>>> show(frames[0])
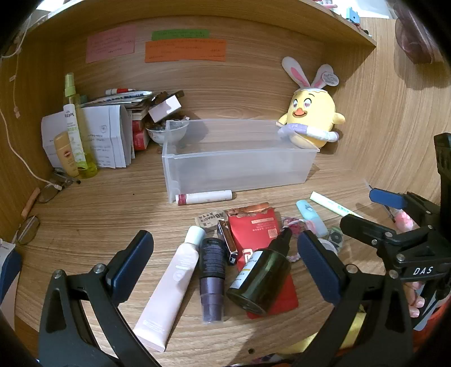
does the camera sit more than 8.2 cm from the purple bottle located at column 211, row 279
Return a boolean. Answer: True
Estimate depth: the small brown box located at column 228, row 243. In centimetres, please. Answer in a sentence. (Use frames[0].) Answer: I'd say 17.1 cm.
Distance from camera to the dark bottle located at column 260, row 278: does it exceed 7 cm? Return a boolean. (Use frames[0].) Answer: True
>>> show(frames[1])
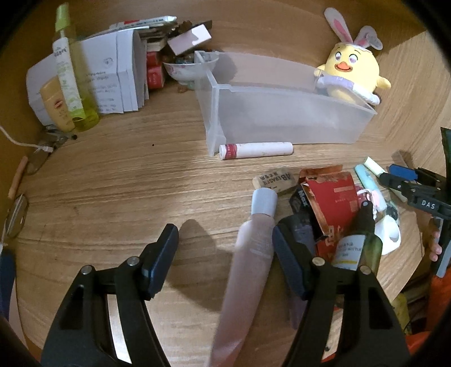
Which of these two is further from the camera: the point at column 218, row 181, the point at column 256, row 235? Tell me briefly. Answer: The point at column 218, row 181.
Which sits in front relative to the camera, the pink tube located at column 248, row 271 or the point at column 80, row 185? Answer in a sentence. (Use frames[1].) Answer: I'd say the pink tube located at column 248, row 271.
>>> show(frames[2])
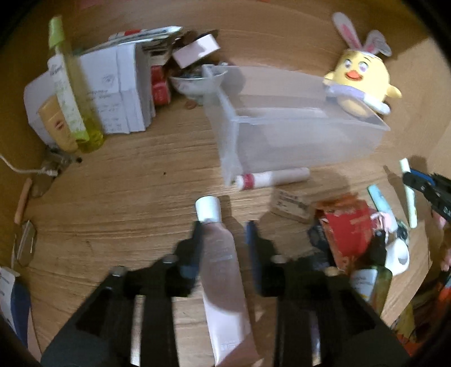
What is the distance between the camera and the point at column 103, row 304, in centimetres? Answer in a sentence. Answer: It's about 4.4 cm away.
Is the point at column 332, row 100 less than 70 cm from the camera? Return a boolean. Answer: True
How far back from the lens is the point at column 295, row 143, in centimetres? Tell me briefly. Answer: About 15.2 cm from the camera.
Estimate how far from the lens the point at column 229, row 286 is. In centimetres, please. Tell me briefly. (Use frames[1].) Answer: 10.2 cm, roughly.
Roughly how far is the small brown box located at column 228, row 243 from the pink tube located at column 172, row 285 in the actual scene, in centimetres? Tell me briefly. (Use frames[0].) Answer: roughly 7.1 cm
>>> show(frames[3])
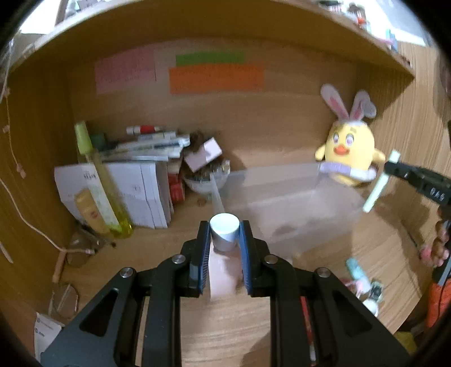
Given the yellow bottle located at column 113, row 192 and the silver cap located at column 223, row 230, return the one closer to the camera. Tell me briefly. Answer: the silver cap
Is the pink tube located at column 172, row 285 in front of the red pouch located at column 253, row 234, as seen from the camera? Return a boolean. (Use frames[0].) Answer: True
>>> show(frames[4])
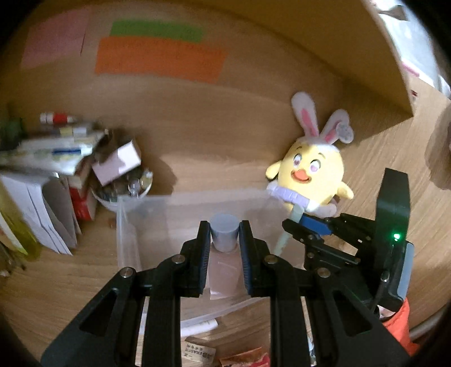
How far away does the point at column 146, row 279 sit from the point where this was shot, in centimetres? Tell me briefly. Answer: Looks like 6.6 cm.
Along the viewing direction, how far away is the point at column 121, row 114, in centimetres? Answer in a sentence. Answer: I'd say 23.0 cm.
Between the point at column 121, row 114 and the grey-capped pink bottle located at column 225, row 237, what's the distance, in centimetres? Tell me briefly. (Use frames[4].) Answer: Somewhere around 25.2 cm.
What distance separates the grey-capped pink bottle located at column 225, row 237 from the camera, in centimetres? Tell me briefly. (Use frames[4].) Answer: Somewhere near 11.6 cm.
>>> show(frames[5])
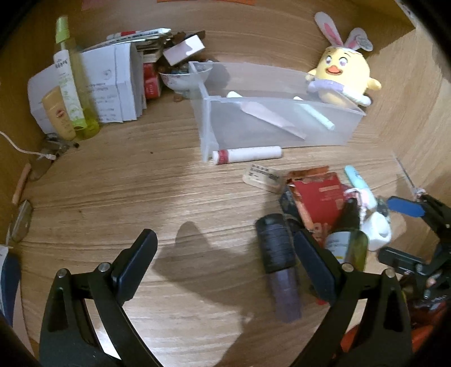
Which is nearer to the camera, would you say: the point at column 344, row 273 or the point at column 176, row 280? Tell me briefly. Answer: The point at column 344, row 273, it seems.
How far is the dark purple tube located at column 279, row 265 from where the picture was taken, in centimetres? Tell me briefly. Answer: 11.0 cm or so.
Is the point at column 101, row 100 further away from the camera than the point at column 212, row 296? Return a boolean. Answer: True
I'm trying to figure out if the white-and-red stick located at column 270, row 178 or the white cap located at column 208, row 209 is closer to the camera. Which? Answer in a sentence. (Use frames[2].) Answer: The white cap is nearer.
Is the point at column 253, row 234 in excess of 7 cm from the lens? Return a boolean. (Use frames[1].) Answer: True
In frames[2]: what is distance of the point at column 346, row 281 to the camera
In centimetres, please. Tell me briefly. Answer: Roughly 5.2 cm from the viewpoint.
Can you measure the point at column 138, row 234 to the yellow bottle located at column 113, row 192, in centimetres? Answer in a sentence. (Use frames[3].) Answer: The distance is about 9.4 cm.
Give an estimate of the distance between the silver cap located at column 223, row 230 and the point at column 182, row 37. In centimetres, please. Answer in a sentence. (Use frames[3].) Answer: The distance is about 36.8 cm.
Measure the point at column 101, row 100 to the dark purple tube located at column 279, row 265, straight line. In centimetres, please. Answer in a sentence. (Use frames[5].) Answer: The distance is about 31.6 cm.
